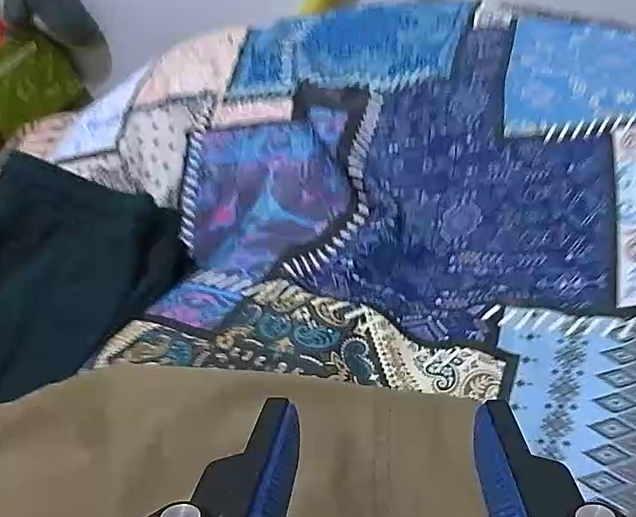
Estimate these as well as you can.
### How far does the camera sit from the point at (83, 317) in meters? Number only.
0.363

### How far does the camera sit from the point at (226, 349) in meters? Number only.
0.286

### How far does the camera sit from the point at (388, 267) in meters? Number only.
0.352

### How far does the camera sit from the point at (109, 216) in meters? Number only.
0.403

